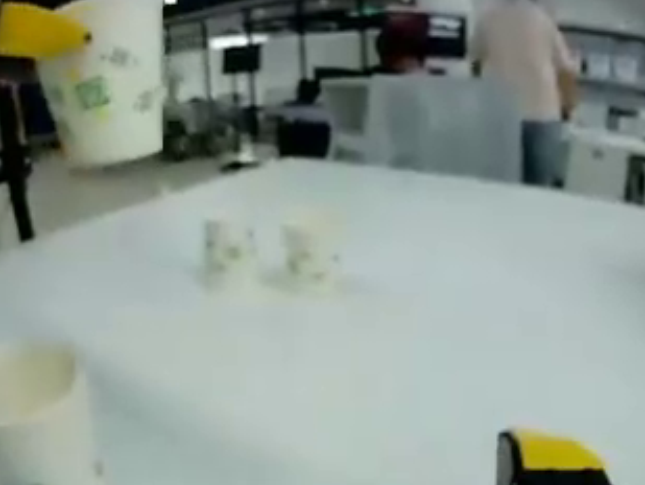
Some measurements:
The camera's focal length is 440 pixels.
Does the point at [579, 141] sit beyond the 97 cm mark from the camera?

Yes

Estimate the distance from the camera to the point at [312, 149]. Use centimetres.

449.9 cm

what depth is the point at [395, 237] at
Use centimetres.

67.1 cm

